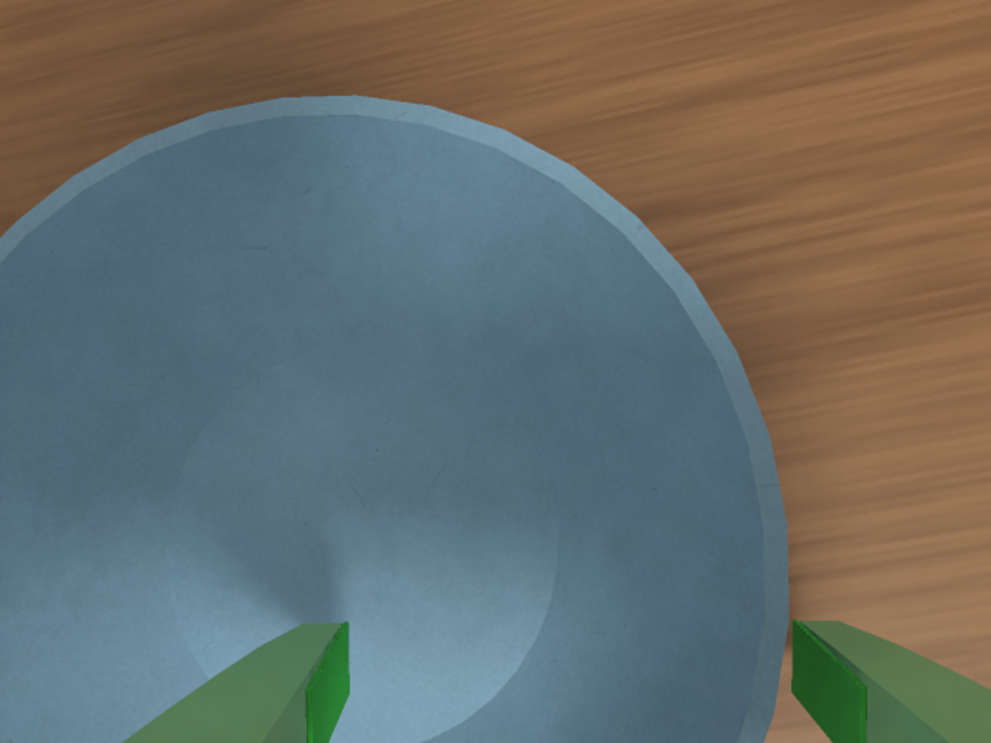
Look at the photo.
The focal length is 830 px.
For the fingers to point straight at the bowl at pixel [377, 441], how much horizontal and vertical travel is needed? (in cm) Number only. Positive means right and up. (-3, 3)
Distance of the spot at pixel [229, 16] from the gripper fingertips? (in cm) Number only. 14
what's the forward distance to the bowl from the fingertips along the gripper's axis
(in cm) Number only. 2
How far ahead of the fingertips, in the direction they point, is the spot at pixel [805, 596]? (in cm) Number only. 1
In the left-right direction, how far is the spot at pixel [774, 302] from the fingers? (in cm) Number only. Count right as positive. 4
